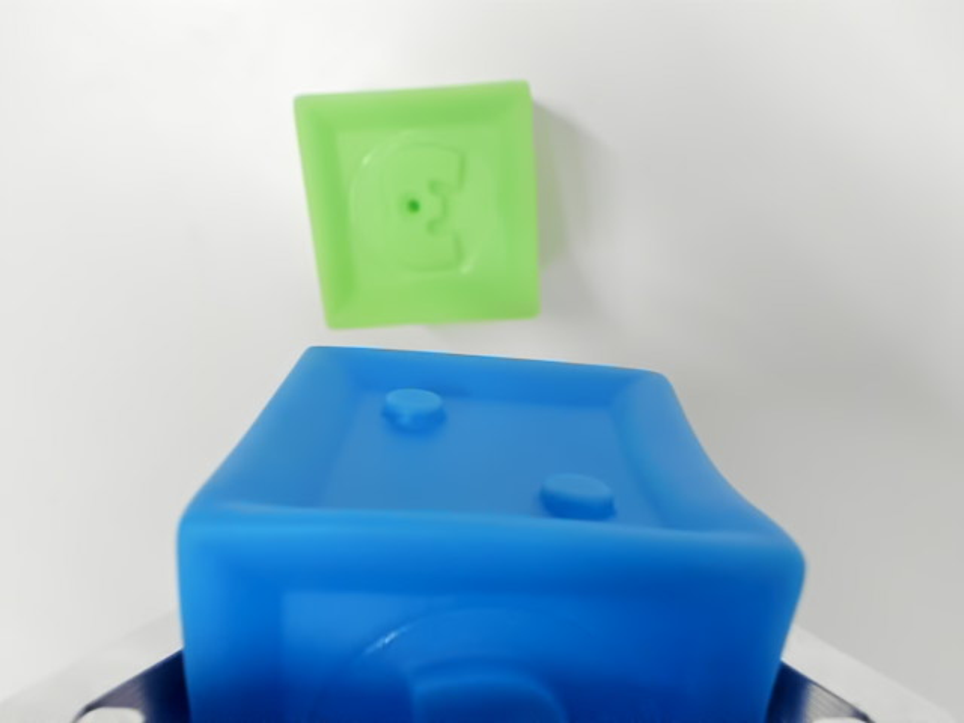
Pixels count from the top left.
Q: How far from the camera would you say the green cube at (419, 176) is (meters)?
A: 0.186 meters.
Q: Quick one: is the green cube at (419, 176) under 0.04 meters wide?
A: No.
